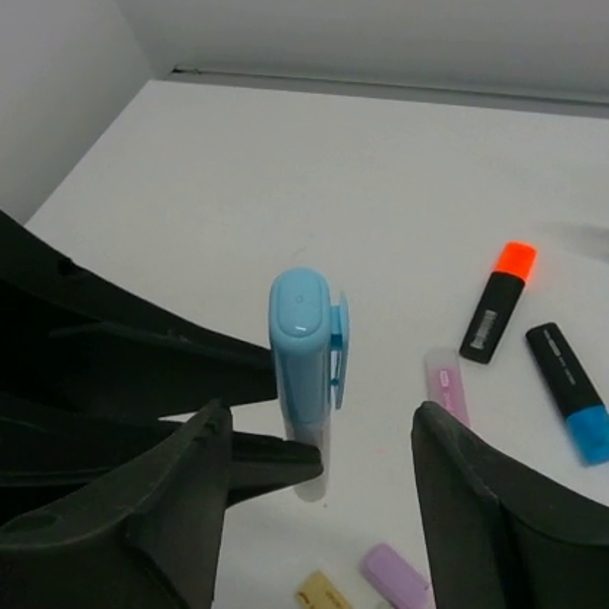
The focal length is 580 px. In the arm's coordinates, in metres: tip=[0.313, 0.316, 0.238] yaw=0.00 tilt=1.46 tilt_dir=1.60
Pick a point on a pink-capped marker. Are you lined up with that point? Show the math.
Pink-capped marker: at (444, 376)
Going straight down, the gripper lands at: (433, 595)
Error right in the image ≈ 0.025 m
Error up in the image ≈ 0.141 m
Image right, in the arm's axes = (cos(yaw), sin(yaw)) = (cos(0.00), sin(0.00)) = (1.000, 0.000)
Image up, in the arm's axes = (-sin(yaw), cos(yaw)) = (0.000, 1.000)
Move = error right × image right + error up × image up = 0.025 × (1.000, 0.000) + 0.141 × (0.000, 1.000) = (0.025, 0.141) m
Target = tip + move = (0.313, 0.316) + (0.025, 0.141) = (0.338, 0.457) m
Length of the move = √(0.025² + 0.141²) = 0.143 m
Lined up (within 0.02 m)? 0.143 ≥ 0.02, so no
